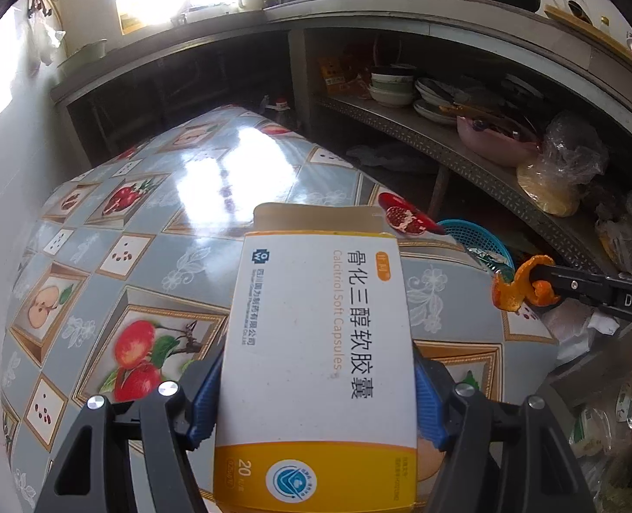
- What distance separates the surface at x=112, y=220 from the surface at x=155, y=140? In cm, please.
- They're about 30.8 centimetres apart.
- What distance separates the surface at x=130, y=280 from the fruit-patterned tablecloth at x=160, y=259? In cm, please.
- They're about 4.0 centimetres apart.
- What distance separates the surface at x=120, y=95 from the surface at x=301, y=161? In cm, please.
- They're about 141.8 centimetres apart.
- What distance separates the surface at x=332, y=348 from the surface at x=93, y=269? In cm, please.
- They're about 30.6 centimetres apart.
